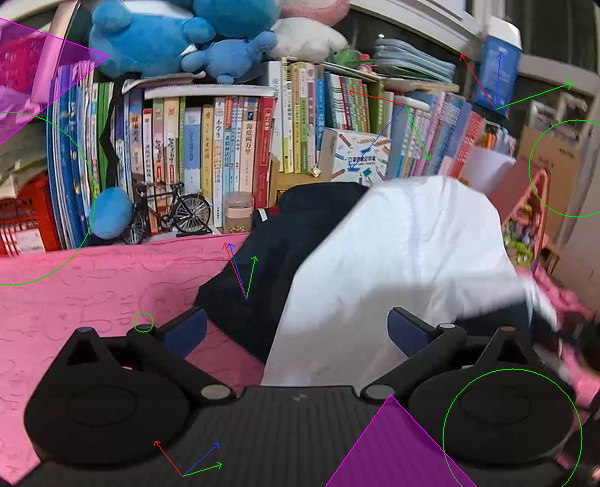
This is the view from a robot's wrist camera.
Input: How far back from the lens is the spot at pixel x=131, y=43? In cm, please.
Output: approx. 25.9 cm
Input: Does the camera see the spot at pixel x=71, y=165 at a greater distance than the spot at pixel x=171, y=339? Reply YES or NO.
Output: YES
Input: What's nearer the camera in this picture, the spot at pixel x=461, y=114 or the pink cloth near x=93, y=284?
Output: the pink cloth near x=93, y=284
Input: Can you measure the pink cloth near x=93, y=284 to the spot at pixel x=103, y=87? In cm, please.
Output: approx. 27.3 cm
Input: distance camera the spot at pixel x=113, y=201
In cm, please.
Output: approx. 32.8 cm
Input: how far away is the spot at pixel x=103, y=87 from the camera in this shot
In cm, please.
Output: approx. 27.7 cm
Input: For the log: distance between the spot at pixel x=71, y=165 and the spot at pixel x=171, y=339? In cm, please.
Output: approx. 37.1 cm
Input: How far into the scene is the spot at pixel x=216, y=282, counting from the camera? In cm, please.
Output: approx. 31.7 cm
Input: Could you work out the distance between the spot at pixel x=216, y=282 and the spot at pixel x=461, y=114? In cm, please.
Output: approx. 61.7 cm
